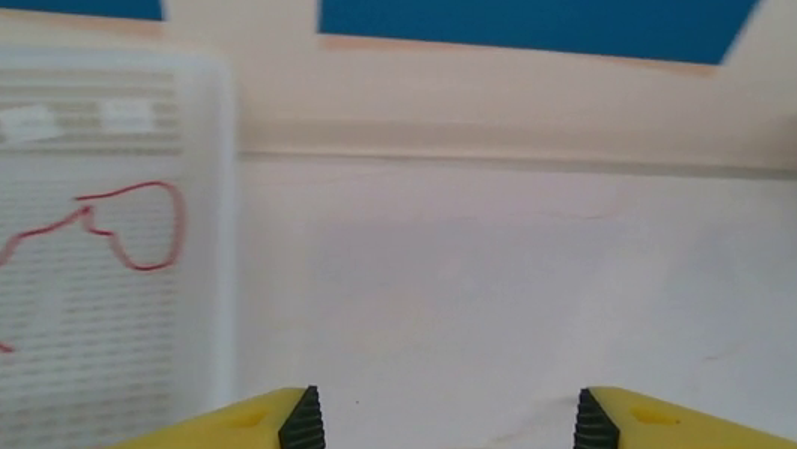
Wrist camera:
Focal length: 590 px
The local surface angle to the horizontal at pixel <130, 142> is 73 degrees.
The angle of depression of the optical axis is 47 degrees.
